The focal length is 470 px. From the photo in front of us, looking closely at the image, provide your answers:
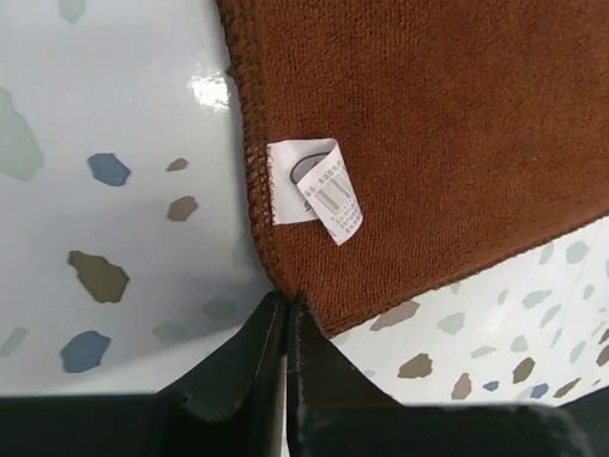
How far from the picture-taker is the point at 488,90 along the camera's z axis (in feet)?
0.450

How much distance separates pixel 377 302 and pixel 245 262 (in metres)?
0.051

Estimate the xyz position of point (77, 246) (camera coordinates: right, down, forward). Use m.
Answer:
(-0.057, 0.004, 0.117)

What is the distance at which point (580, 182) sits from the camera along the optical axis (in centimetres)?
17.1

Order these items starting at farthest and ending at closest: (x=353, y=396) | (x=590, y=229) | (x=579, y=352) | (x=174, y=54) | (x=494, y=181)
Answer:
(x=579, y=352), (x=590, y=229), (x=494, y=181), (x=174, y=54), (x=353, y=396)

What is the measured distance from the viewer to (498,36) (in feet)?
0.426

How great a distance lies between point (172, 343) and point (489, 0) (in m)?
0.134

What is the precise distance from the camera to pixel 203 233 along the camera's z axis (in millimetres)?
129

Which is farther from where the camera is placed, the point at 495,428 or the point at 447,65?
the point at 447,65

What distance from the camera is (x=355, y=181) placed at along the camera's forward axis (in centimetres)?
13.6

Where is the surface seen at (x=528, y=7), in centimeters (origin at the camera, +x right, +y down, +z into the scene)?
(6.3, -6.2, 12.9)

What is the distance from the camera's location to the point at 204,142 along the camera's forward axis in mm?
116

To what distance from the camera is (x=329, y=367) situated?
0.287 ft

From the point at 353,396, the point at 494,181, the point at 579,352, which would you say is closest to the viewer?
the point at 353,396

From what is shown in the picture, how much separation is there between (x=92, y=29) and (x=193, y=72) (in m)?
0.022

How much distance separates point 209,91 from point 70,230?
0.048 meters

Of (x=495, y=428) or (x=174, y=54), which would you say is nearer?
(x=495, y=428)

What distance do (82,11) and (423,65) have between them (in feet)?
0.275

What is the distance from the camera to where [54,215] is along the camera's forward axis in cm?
11.2

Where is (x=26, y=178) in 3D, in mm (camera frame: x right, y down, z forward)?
(-62, -11, 105)

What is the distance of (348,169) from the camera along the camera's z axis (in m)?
0.134

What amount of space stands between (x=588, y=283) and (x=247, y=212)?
181mm

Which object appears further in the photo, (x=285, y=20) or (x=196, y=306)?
(x=196, y=306)
